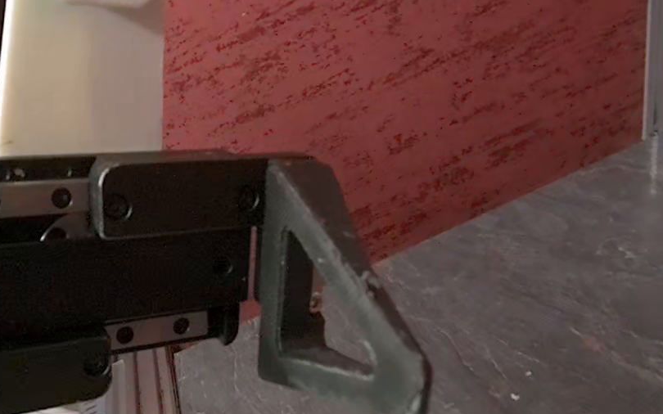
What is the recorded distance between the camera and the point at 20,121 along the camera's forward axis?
144 mm

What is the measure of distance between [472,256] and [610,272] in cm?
13.5

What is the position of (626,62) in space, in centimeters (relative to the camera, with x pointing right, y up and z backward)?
(35.6, 16.5, -83.2)

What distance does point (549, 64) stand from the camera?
790 mm

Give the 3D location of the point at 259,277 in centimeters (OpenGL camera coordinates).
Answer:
(-2.5, -2.2, -17.8)

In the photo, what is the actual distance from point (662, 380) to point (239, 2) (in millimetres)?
516

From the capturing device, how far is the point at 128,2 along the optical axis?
0.14 m

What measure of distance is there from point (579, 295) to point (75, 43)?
1.927ft

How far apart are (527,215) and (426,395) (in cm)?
67.0

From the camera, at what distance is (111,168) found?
142 mm

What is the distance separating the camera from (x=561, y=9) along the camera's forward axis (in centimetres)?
76.5

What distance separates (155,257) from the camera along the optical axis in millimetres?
163

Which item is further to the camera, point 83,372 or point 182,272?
point 182,272

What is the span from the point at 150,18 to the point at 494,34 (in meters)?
0.65

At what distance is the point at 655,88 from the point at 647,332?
0.38m

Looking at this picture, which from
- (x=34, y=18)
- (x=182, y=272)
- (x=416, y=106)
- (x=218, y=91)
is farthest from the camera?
(x=416, y=106)

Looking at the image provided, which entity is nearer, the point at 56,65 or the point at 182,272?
the point at 56,65

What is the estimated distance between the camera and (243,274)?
18.3 cm

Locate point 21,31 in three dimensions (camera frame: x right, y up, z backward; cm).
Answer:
(-8.4, 4.5, -13.9)

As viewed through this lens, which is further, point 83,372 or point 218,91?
point 218,91

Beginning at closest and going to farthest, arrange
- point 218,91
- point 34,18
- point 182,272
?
point 34,18
point 182,272
point 218,91

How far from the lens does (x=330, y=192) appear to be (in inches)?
6.44

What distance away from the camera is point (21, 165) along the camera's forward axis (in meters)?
0.14
